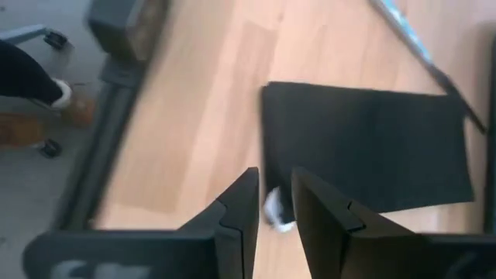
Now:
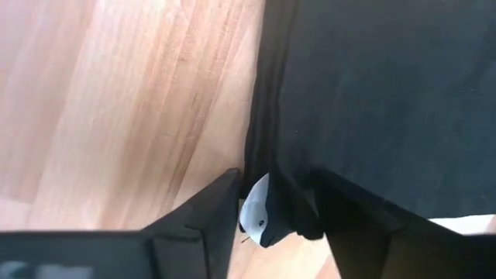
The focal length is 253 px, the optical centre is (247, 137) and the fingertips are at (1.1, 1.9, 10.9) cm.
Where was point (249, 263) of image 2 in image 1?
[278, 252]
